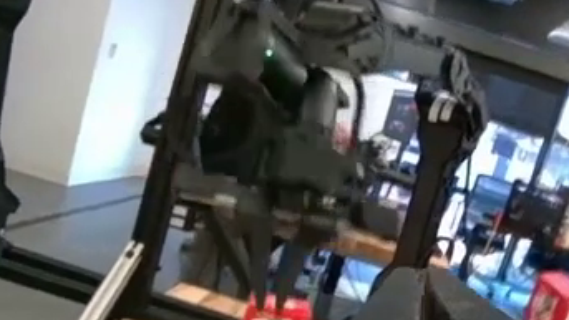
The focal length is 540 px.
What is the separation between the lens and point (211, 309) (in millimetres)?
900

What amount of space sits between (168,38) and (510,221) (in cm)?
327.4

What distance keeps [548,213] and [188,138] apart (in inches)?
153.51

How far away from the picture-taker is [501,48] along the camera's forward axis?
4.477 metres

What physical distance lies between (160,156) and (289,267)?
41.8 centimetres

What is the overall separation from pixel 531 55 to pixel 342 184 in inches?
179.88

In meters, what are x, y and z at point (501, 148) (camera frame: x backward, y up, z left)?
(-4.485, 0.109, -1.865)

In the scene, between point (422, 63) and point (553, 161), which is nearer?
point (422, 63)

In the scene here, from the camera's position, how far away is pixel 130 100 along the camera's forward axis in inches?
191.77

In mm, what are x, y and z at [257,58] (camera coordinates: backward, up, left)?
(-417, 73, 18)

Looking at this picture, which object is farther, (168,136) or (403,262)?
(168,136)

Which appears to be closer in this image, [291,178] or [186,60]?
[291,178]

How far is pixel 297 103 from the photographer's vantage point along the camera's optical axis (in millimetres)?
459

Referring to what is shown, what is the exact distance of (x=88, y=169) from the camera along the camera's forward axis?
4.671 metres

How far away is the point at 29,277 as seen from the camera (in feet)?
2.971

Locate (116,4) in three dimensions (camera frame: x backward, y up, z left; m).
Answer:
(-4.412, 1.143, 1.212)

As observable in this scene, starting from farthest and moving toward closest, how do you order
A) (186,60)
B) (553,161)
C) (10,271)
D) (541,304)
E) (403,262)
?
(553,161) → (10,271) → (186,60) → (403,262) → (541,304)

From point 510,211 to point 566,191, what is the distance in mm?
628

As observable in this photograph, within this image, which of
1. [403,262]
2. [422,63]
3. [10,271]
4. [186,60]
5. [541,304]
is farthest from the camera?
[10,271]

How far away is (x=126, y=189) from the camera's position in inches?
195.82

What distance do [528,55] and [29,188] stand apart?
408.1 cm

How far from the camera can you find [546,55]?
14.402ft

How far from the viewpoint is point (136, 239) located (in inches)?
33.11
